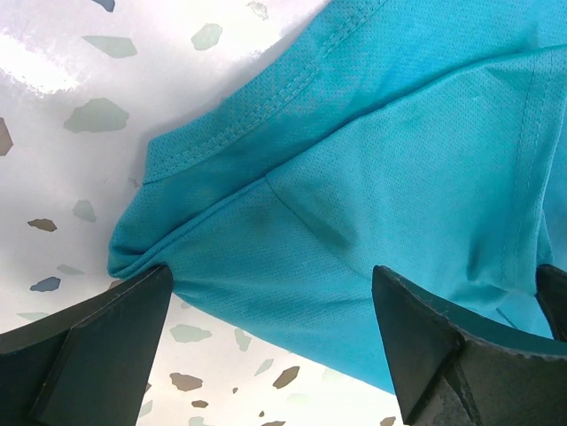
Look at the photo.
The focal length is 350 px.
Question: Is the teal cloth at (394, 144) within a radius of 0.06 m around the gripper fingertips? (Y/N)
Answer: N

